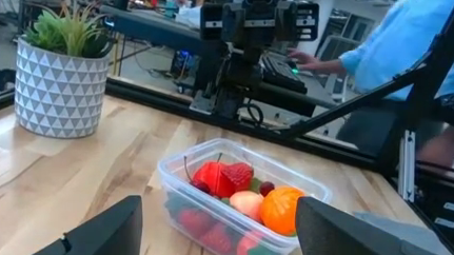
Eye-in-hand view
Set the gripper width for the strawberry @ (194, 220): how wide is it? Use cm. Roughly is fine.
~3 cm
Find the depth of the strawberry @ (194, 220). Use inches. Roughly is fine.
~13 in
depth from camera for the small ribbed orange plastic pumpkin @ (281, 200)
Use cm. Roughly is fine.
~35 cm
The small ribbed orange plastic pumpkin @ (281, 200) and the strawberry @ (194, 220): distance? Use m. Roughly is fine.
~0.10 m
